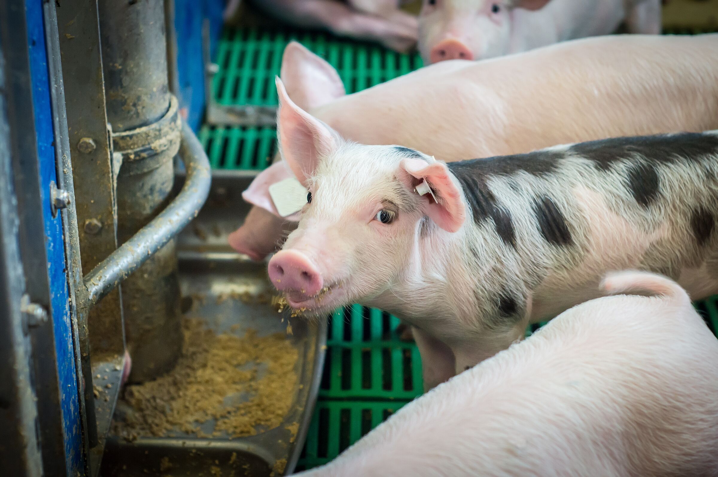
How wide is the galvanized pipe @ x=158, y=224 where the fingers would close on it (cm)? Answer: I'd estimate 3.0cm.
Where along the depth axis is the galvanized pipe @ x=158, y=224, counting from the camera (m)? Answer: Looks like 1.204m.
